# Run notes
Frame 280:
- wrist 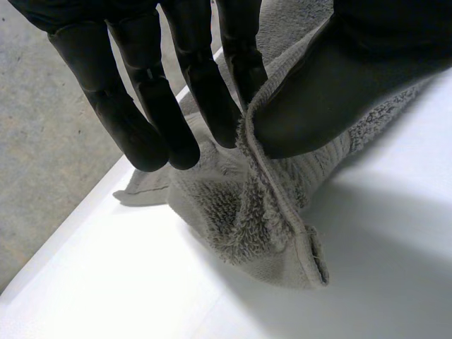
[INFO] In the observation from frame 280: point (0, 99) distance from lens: 20 inches.
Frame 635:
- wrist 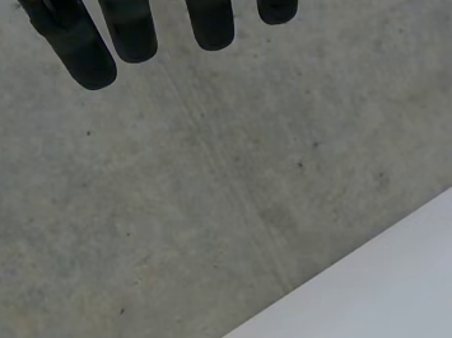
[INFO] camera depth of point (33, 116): 25 inches.
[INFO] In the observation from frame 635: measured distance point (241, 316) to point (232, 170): 8 inches.
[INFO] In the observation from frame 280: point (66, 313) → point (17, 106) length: 17 inches.
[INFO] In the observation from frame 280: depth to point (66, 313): 11 inches.
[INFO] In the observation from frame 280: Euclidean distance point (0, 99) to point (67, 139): 5 inches.
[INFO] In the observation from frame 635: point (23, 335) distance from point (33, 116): 10 inches.
